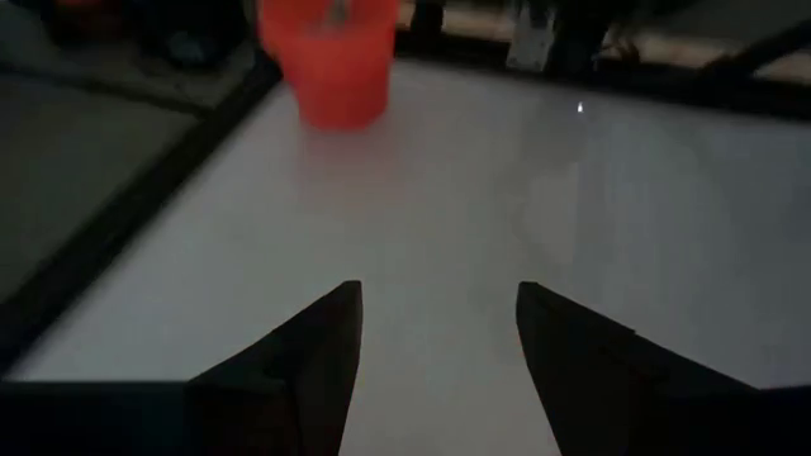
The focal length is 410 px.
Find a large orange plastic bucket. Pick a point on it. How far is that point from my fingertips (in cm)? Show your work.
Where the fingertips would meet: pixel (446, 304), depth ~ 11.0 cm
Large orange plastic bucket: pixel (336, 61), depth ~ 40.0 cm
Forward = object depth - fingertip depth = 40.0 - 11.0 = 29.0 cm
Right of the fingertips ~ -8.1 cm
Down from the fingertips ~ -18.7 cm
Straight-line distance = sqrt(forward**2 + right**2 + down**2) = sqrt(29.0**2 + (-8.1)**2 + (-18.7)**2) = 35.4 cm
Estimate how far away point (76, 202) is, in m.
1.509
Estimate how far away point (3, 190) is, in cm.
155.1
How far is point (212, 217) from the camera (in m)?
0.398
